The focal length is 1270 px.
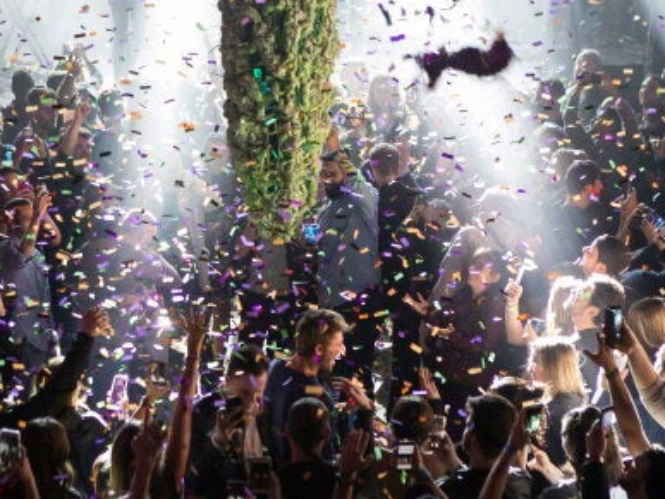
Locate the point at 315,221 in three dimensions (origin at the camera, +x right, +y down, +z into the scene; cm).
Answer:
(-9, -15, 682)

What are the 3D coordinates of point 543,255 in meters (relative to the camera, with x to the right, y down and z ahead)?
(1.13, 0.03, 6.87)

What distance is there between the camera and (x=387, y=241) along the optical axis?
704cm

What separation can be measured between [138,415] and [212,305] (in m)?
2.10

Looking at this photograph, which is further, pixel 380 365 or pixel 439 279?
pixel 380 365

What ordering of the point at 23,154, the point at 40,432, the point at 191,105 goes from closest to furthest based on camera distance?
the point at 40,432 → the point at 23,154 → the point at 191,105

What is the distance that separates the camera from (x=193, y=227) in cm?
784

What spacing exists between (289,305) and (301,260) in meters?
0.25

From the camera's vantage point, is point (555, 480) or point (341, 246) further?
point (341, 246)

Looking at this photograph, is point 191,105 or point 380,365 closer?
point 380,365

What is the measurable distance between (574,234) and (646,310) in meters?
1.72

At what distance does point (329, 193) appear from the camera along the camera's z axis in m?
6.75

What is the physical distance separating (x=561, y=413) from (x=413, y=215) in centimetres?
229

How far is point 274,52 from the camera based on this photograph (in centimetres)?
547

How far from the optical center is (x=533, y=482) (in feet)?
14.6

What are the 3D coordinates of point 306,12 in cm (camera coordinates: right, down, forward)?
(-11, -102, 548)

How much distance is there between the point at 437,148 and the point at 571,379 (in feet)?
12.2

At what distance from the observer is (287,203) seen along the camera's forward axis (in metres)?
5.86

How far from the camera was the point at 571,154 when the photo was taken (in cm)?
773

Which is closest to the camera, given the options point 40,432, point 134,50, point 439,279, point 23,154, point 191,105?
point 40,432

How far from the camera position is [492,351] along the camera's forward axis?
620cm

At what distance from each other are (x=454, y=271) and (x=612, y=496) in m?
2.07

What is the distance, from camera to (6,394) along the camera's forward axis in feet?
19.3
